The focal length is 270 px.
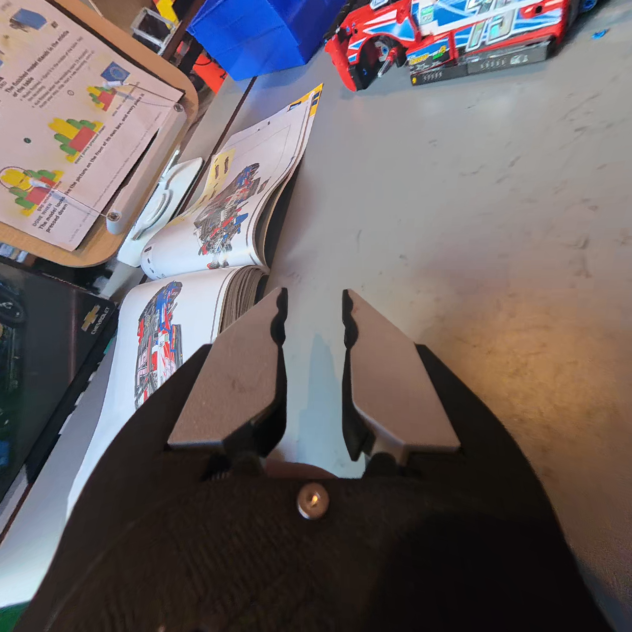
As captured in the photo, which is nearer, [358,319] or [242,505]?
[242,505]

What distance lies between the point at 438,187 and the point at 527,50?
9.3 centimetres

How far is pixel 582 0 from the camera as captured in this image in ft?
0.52

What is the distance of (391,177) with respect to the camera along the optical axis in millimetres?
202

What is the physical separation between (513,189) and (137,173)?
1.371 ft

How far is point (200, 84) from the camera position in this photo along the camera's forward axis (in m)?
3.26

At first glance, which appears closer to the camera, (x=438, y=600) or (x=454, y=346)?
(x=438, y=600)

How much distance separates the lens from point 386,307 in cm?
16.4

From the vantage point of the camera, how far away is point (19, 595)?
0.877ft

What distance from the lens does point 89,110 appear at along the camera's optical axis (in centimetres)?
35.1

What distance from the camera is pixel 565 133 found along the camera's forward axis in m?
0.14

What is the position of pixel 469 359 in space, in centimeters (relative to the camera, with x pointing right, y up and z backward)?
(7.4, -2.1, -12.8)

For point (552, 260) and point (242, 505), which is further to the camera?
point (552, 260)

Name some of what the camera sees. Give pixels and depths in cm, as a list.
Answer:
- lego car (455, 37): 19.0 cm
- open instruction book (219, 232): 25.0 cm
- grey table (461, 212): 16.0 cm
- printed sheet (78, 137): 34.2 cm
- dark box (44, 359): 38.0 cm

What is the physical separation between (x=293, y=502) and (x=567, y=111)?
0.751 feet

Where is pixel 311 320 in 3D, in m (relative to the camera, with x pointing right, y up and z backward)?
(-0.003, -0.003, -0.194)

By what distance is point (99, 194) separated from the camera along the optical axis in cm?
34.2

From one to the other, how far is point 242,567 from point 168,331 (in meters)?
0.23
